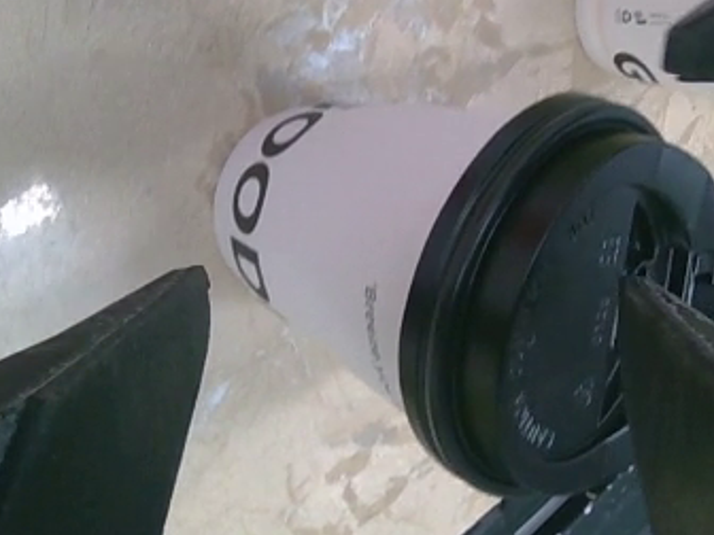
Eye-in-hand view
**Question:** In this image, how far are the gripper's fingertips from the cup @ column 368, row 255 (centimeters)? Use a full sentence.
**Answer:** The distance from the fingertips to the cup @ column 368, row 255 is 2.5 cm.

